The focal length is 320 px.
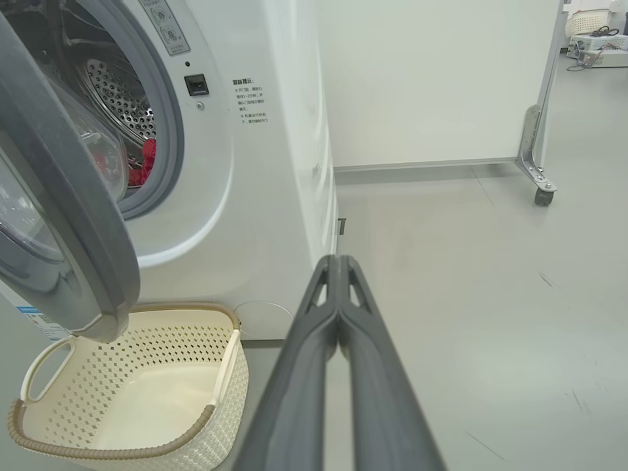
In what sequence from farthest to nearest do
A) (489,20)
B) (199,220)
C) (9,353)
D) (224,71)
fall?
(489,20) → (9,353) → (199,220) → (224,71)

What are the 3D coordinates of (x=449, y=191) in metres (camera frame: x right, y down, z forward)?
(0.426, -0.135, 1.015)

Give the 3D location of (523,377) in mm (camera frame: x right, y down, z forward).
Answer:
(336, 228, 484)

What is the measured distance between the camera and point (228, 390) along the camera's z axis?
416 mm

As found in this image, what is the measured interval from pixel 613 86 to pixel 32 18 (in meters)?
2.573

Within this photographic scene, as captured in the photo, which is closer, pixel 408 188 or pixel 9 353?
pixel 9 353

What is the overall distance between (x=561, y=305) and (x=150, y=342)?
771 millimetres

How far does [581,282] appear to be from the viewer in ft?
2.059

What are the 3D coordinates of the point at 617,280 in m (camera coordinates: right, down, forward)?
(0.619, 0.091, 0.617)

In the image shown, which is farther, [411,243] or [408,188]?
[408,188]

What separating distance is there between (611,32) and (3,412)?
4179mm

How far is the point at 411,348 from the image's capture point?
560 mm

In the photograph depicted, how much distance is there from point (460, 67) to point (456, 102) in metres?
0.089

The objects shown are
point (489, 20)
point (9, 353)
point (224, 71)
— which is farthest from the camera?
point (489, 20)

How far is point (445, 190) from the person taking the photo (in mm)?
1027

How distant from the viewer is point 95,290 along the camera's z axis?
9.66 inches

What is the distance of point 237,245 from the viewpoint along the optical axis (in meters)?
0.459

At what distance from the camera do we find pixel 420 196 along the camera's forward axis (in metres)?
1.021

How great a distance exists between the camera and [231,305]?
0.528 metres

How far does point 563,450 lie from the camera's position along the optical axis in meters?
0.389

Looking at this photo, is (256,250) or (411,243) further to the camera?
(411,243)

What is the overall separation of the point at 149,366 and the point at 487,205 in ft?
3.061

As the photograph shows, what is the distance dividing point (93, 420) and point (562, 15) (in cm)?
131.3
